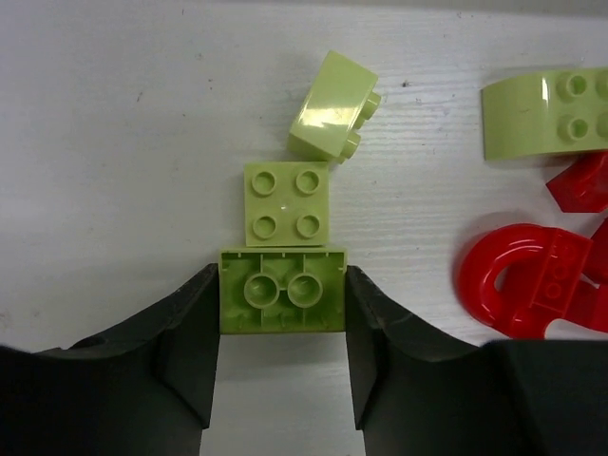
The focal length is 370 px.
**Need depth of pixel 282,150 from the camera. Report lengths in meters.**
0.155

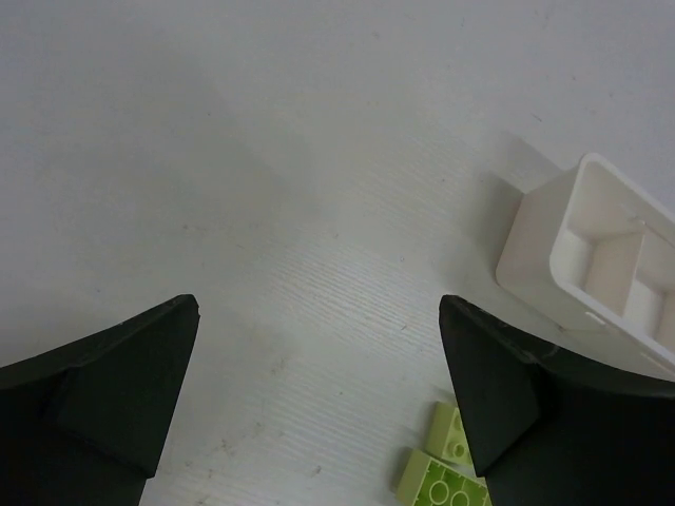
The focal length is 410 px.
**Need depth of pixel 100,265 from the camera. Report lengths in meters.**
0.216

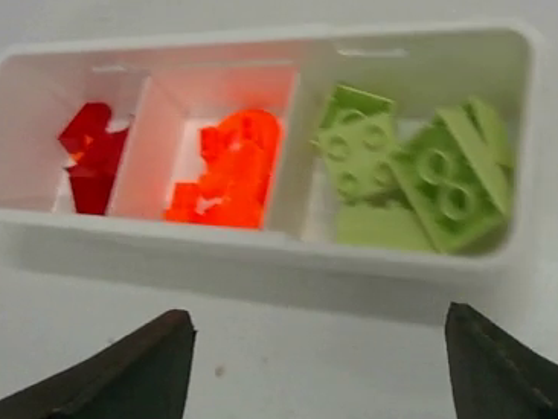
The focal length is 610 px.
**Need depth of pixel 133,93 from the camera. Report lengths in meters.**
0.347

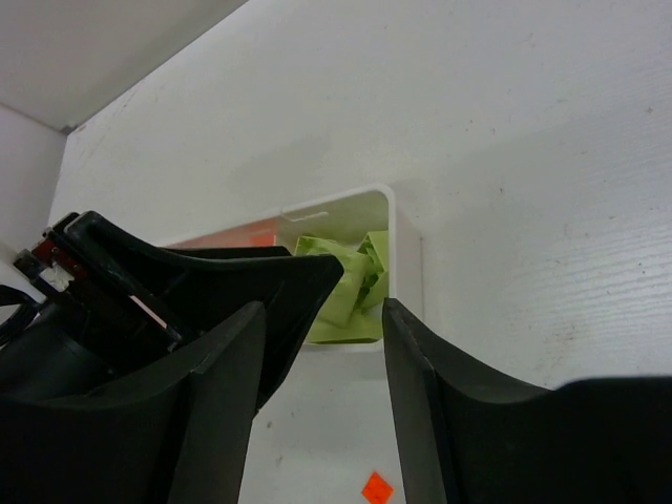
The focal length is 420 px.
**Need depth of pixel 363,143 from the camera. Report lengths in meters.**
0.343

